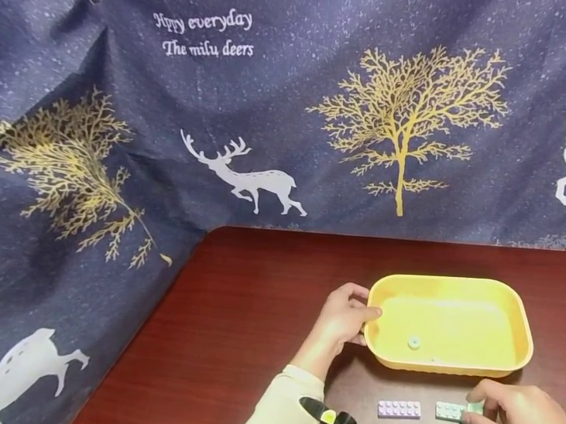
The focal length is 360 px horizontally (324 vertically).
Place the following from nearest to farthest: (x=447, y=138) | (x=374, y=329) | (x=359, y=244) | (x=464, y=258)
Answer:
(x=447, y=138)
(x=374, y=329)
(x=464, y=258)
(x=359, y=244)

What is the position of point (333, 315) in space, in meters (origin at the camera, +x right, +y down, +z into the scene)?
(0.072, 0.163, 0.516)

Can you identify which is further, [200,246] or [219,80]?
[200,246]

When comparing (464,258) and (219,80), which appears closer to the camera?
(219,80)

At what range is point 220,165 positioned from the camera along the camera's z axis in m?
0.668

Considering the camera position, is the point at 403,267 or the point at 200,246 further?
the point at 200,246

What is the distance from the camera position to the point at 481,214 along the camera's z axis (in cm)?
62.9

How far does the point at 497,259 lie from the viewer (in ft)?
2.186

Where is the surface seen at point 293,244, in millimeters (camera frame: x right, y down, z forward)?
(26, 82, 832)

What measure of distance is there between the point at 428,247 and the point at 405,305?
21.6cm

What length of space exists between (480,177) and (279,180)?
35.9 cm

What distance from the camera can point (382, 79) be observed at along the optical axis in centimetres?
45.5

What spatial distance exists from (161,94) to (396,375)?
59.6 cm

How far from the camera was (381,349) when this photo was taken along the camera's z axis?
590 millimetres

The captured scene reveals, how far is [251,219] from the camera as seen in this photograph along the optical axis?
0.844 metres

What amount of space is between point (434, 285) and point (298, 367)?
261 mm

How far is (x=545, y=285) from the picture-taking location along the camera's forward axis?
0.572 m

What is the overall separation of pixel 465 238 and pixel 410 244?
11.9 cm

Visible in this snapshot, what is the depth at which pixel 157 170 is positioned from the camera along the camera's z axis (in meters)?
0.741

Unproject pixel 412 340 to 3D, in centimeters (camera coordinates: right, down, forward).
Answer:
(20.8, 23.4, 56.7)

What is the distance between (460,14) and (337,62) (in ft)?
0.526

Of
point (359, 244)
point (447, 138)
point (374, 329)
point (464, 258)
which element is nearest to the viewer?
point (447, 138)

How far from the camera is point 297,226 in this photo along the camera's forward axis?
0.807m
